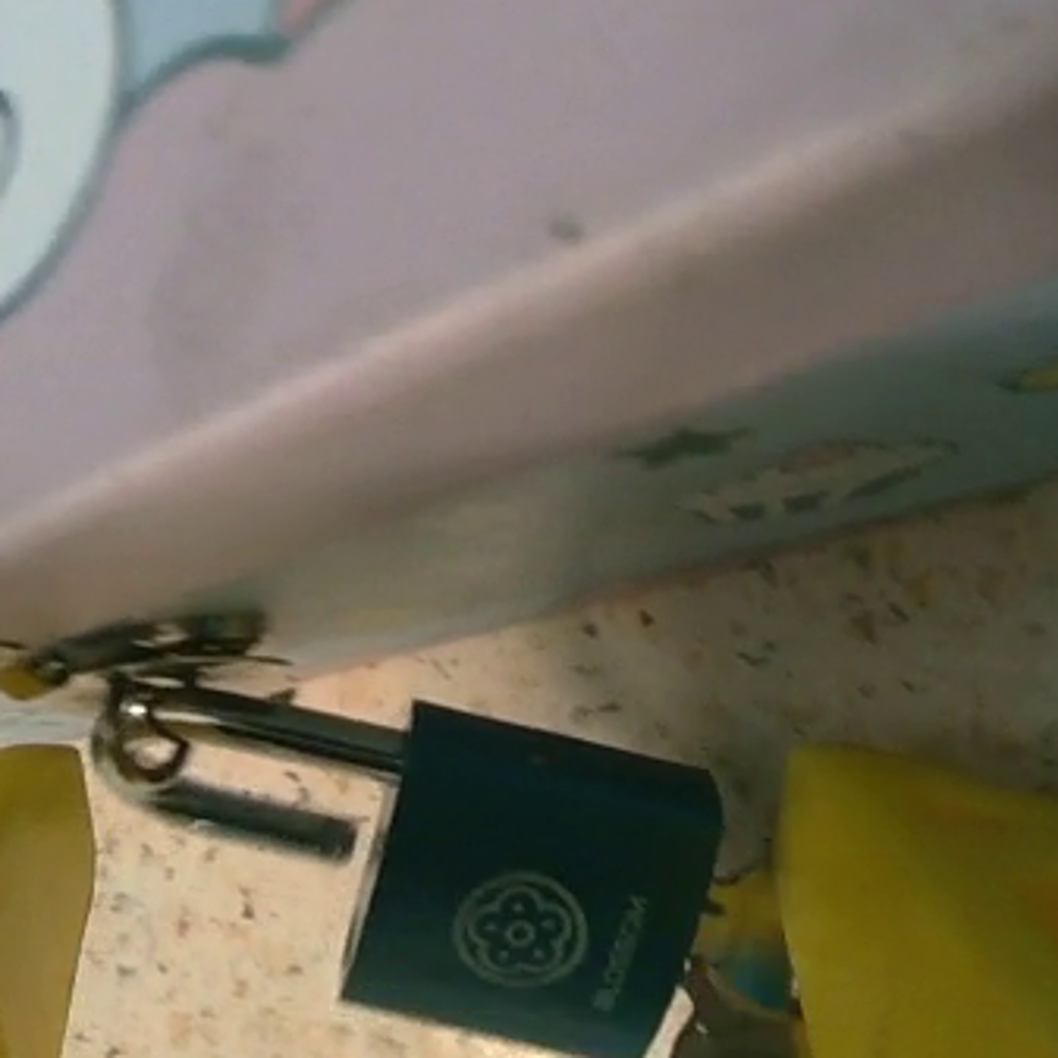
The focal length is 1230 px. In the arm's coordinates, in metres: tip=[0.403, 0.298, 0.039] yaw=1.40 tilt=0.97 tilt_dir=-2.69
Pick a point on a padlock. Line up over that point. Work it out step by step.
Padlock: at (544, 861)
Spot straight below the gripper: (430, 805)
Gap right in the picture ≈ 0.011 m
Gap up in the picture ≈ -0.003 m
Picture right, in the arm's axes = (cos(yaw), sin(yaw)) = (cos(1.40), sin(1.40)) = (0.170, 0.985)
Picture up, in the arm's axes = (-sin(yaw), cos(yaw)) = (-0.985, 0.170)
Move = gap right × picture right + gap up × picture up = 0.011 × (0.170, 0.985) + (-0.003) × (-0.985, 0.170) = (0.005, 0.010) m
Goal = tip + move = (0.403, 0.298) + (0.005, 0.010) = (0.408, 0.308) m
Length of the move = √(0.005² + 0.010²) = 0.011 m
Lined up already (within 0.02 m)? 0.011 < 0.02, so yes
